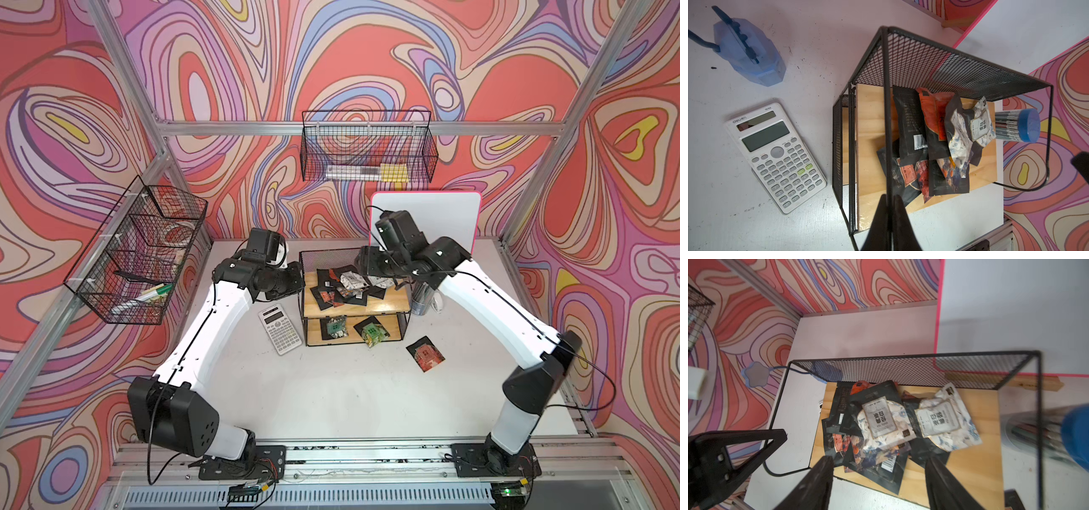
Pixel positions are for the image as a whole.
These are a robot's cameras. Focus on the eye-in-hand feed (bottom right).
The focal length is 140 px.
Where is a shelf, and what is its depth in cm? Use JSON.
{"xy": [980, 465], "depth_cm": 17.6}
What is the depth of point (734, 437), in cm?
16.7
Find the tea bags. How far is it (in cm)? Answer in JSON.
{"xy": [883, 424], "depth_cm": 20.0}
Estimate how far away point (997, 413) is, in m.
0.184
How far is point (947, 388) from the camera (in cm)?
20.0
